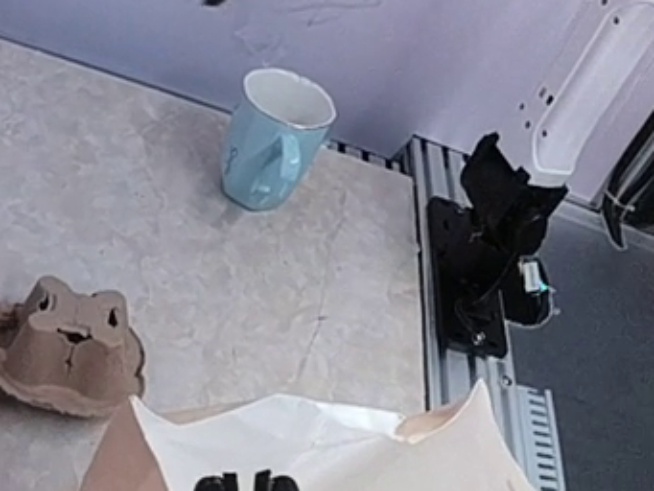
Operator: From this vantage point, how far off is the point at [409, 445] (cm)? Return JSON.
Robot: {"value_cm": 18.5}
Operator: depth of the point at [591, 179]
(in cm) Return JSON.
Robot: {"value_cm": 85.3}
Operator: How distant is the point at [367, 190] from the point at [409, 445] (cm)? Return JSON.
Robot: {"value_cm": 53.8}
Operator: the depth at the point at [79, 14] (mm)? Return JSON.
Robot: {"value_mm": 718}
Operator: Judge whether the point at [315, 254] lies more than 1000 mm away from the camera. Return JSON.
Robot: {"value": false}
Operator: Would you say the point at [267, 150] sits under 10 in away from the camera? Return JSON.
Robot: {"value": false}
